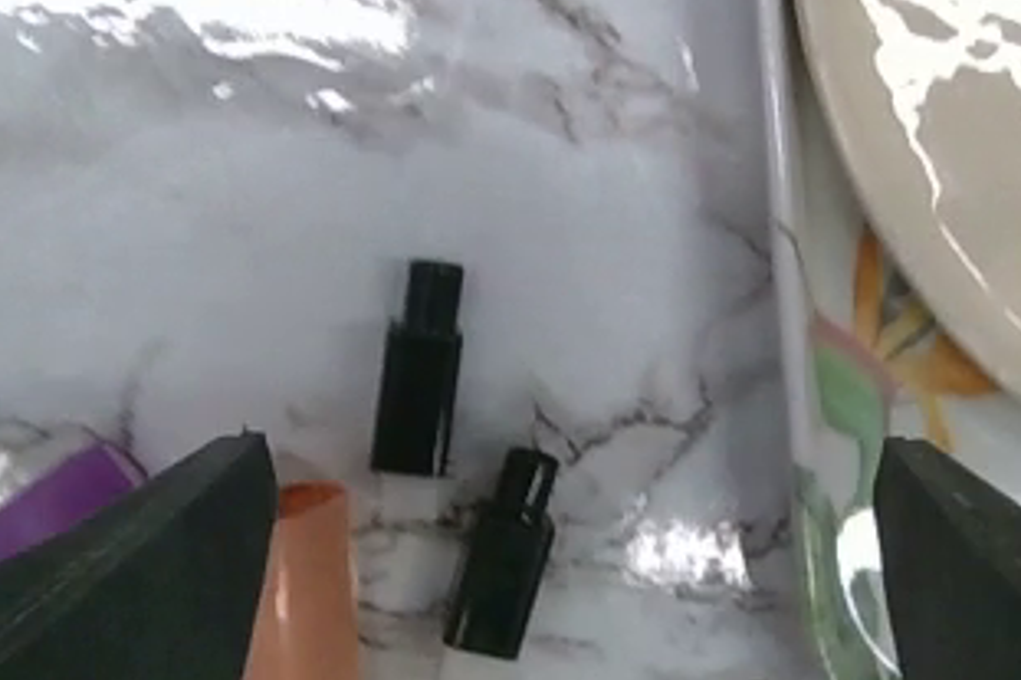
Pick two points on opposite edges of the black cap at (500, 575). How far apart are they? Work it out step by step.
True span ≈ 3.4 cm
Opposite edges: (478, 651), (537, 452)
Apparent span = √((537 − 478)² + (651 − 452)²) = 208 px
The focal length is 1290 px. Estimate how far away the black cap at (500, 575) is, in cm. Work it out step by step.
Distance = focal length × true span ÷ apparent span = 1290 × 3.4 ÷ 208 = 21.1 cm
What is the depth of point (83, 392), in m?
0.201
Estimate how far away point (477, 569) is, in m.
0.208
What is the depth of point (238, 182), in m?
0.202
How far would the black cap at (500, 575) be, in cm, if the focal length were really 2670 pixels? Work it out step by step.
Distance = focal length × true span ÷ apparent span = 2670 × 3.4 ÷ 208 = 43.6 cm
